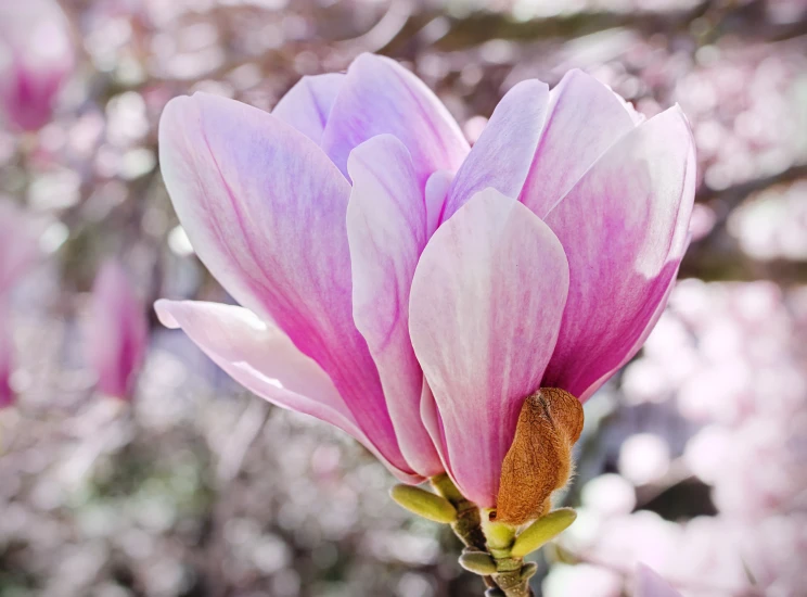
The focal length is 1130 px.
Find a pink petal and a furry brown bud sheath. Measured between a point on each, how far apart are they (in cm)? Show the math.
Pink petal: pixel (273, 237), depth ≈ 21.0 cm
Furry brown bud sheath: pixel (538, 456), depth ≈ 20.7 cm
Difference in the image plane ≈ 6.3 cm
Depth difference = 21.0 - 20.7 = 0.3 cm
Straight-line distance = √(difference in the image plane² + depth difference²) = √(6.3² + 0.3²) = 6.3 cm
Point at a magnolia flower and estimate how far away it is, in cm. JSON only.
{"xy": [425, 254], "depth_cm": 19.3}
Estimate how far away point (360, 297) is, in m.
0.201
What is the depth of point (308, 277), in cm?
21.0
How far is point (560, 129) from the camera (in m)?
0.206
